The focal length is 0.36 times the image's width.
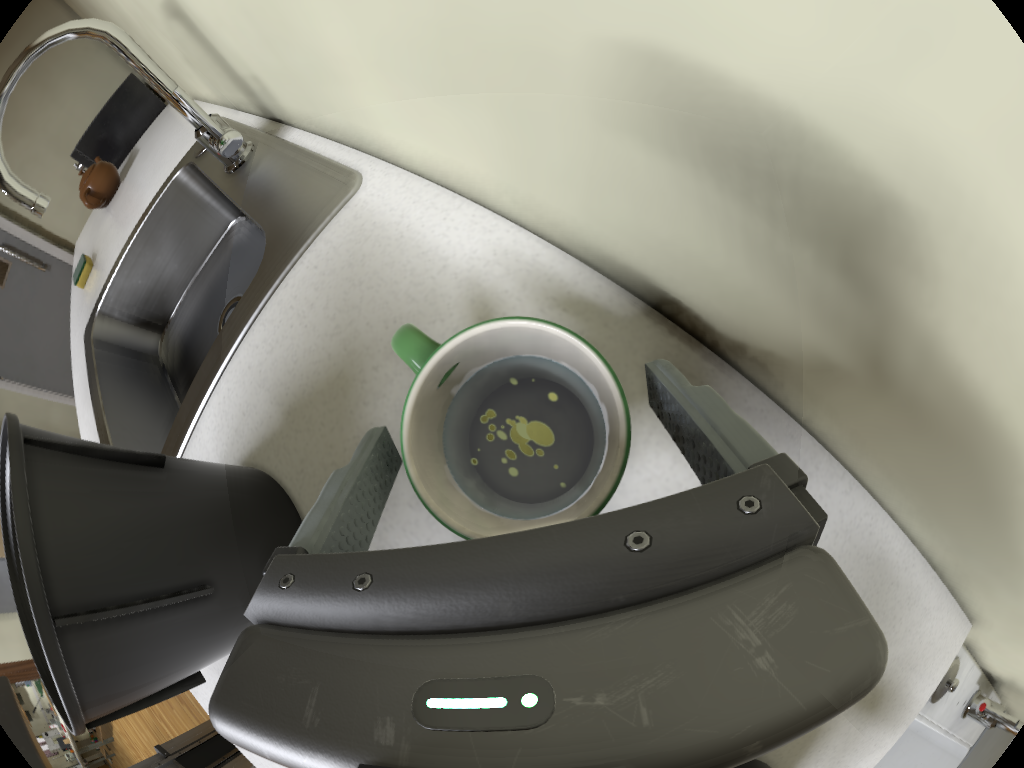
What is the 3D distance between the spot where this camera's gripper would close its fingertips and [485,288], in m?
0.115

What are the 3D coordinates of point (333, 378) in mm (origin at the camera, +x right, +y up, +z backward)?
(-127, 4, -242)

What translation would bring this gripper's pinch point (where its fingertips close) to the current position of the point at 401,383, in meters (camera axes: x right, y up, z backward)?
(-0.073, 0.014, -0.081)

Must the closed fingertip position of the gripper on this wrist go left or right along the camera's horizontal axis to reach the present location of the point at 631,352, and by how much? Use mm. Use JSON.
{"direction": "right", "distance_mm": 70}

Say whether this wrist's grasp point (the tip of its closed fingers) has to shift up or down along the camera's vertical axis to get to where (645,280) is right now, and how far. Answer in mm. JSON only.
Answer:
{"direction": "up", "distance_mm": 73}

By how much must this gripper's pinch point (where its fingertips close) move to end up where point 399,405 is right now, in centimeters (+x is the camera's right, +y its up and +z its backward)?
(-7.4, 0.0, -7.8)

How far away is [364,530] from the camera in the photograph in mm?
113

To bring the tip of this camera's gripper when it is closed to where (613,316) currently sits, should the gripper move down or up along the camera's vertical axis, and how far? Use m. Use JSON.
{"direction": "up", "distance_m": 0.055}

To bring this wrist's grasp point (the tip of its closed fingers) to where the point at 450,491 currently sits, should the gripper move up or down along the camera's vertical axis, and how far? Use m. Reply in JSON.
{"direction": "down", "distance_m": 0.029}

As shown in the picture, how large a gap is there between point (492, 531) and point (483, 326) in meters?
0.072

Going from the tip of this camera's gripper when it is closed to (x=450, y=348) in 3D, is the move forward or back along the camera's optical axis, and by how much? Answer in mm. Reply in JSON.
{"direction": "back", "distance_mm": 22}

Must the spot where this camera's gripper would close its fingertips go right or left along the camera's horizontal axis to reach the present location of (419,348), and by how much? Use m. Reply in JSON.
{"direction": "left", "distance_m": 0.038}

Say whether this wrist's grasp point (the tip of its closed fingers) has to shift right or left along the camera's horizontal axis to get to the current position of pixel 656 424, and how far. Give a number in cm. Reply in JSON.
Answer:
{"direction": "right", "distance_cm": 8.2}

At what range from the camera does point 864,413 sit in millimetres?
128

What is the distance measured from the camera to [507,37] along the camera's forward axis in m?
0.096

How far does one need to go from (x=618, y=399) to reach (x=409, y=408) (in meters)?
0.072

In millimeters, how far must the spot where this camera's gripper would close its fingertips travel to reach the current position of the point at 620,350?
96

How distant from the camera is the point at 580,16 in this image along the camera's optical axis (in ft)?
0.239

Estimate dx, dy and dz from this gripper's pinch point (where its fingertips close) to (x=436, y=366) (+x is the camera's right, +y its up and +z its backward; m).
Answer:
(-0.029, 0.020, 0.020)

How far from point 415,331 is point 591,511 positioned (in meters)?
0.095
